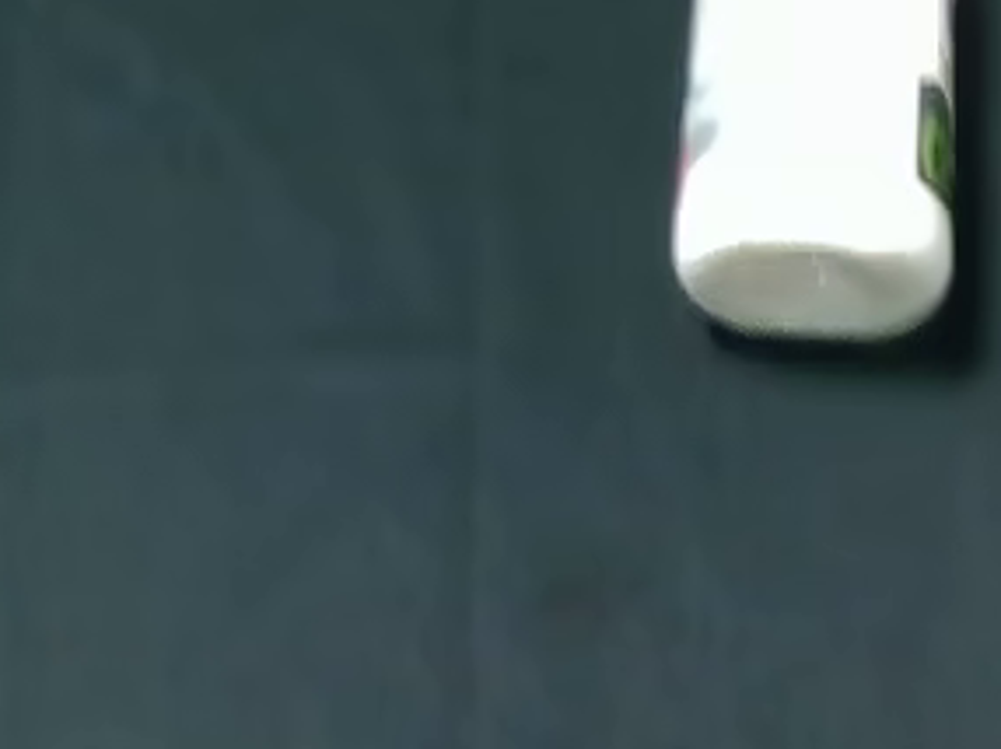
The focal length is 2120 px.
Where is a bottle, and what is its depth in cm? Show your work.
Location: (817, 138)
Edges: (694, 15), (950, 15)
Size in the image = 950 - 694 = 256 px
Real size ≈ 5.5 cm
Depth = focal length * real size / size in the image = 2120 * 5.5 / 256 = 45.5 cm
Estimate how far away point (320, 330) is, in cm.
46.3
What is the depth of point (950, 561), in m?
0.433
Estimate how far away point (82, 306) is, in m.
0.467
